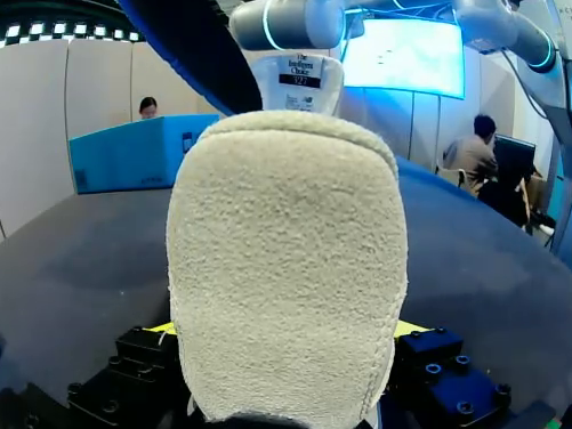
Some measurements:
Does the surface at (142, 200) fall at a range of less than 200 millimeters from the camera?
No

I want the depth gap: how far behind the surface at (146, 302) is the surface at (156, 215)?
158 millimeters

Does the surface at (155, 203) lie beyond 850 millimeters of the camera?
No

